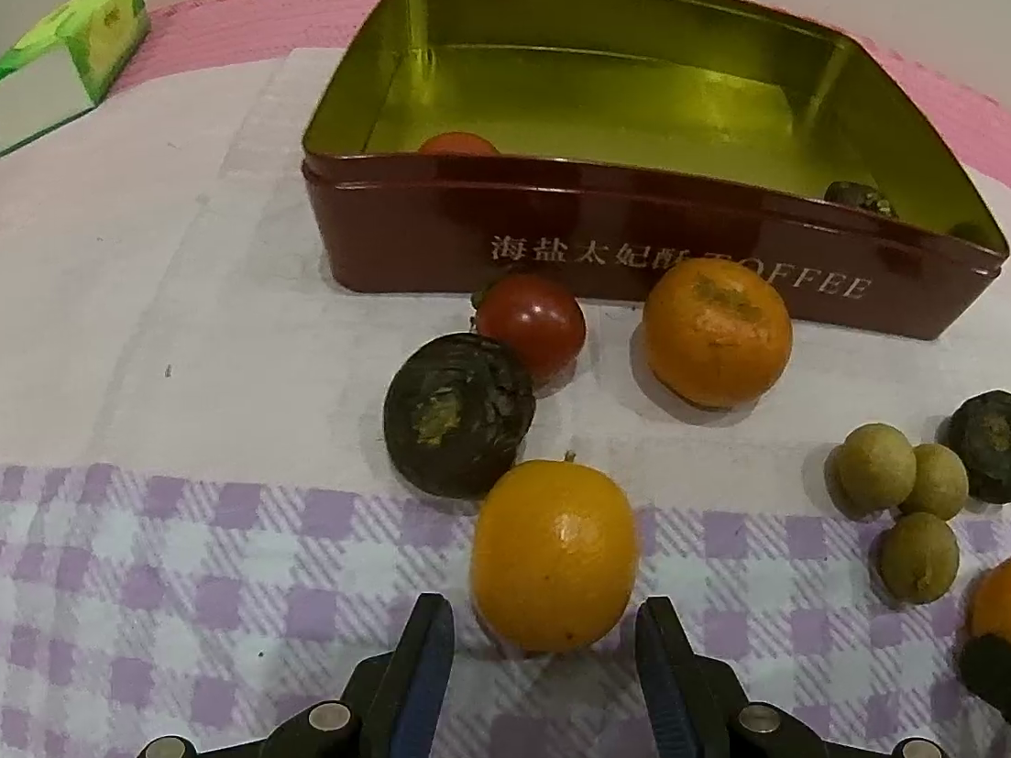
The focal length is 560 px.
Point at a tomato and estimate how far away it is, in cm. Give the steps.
Location: (525, 312)
Edges: (492, 286), (576, 355)
Size in the image = √((576 − 492)² + (355 − 286)²) = 109 px
Real size ≈ 2.8 cm
Depth = focal length × real size / size in the image = 560 × 2.8 / 109 = 14.4 cm
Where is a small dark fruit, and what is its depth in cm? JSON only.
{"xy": [856, 195], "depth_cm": 17.8}
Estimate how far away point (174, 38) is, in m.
0.249
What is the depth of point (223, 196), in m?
0.178
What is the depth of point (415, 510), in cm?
13.6
